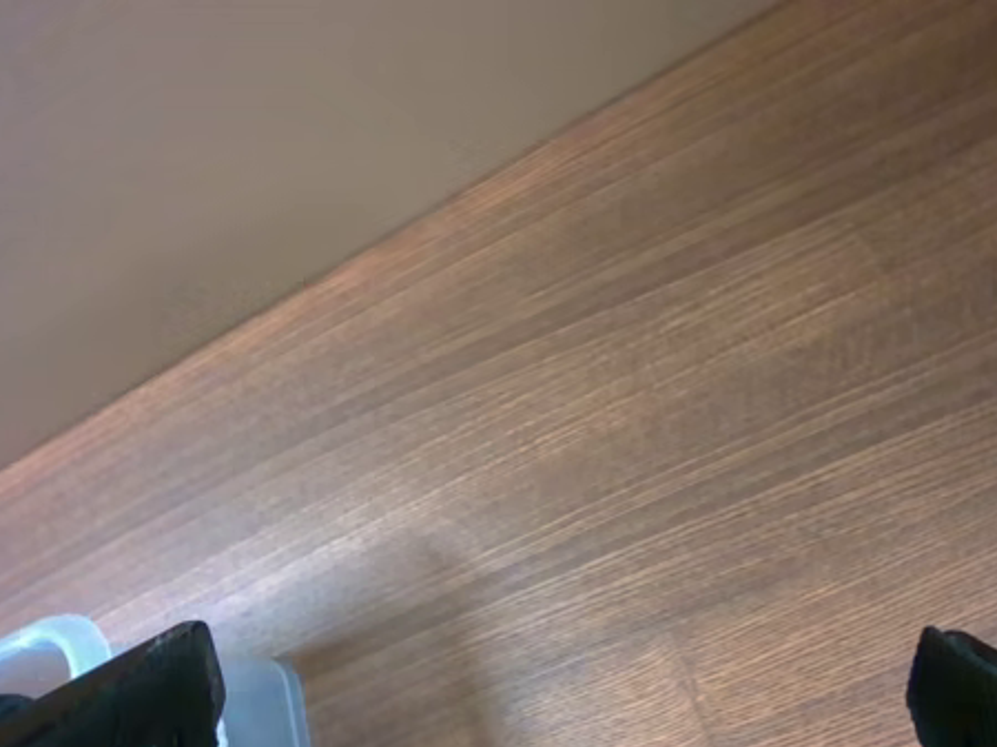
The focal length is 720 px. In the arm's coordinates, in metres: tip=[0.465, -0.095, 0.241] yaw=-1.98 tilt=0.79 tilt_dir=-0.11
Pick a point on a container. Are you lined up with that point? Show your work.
Container: pixel (271, 699)
Going straight down, the gripper lands at: (739, 643)
Offset right in the picture ~ -0.247 m
Offset up in the picture ~ -0.032 m
Picture right, in the arm's axes = (cos(yaw), sin(yaw)) = (cos(-1.98), sin(-1.98)) = (-0.398, -0.917)
Picture up, in the arm's axes = (-sin(yaw), cos(yaw)) = (0.917, -0.398)
Move = offset right * picture right + offset up * picture up = -0.247 * (-0.398, -0.917) + (-0.032) * (0.917, -0.398) = (0.069, 0.239) m
Target = tip + move = (0.465, -0.095) + (0.069, 0.239) = (0.534, 0.144) m
Distance to move = sqrt(0.069**2 + 0.239**2) = 0.249 m
Lined up (within 0.02 m)? 0.249 >= 0.02, so no
